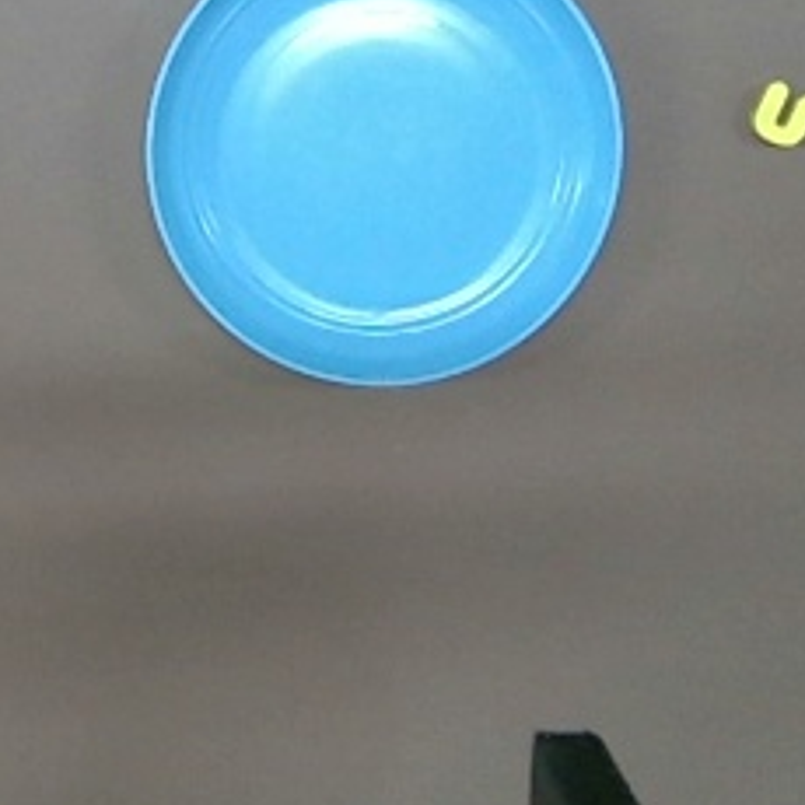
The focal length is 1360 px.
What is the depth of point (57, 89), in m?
0.588
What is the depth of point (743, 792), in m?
0.625
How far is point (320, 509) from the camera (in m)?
0.612
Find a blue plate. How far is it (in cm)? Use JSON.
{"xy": [386, 113], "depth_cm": 57.7}
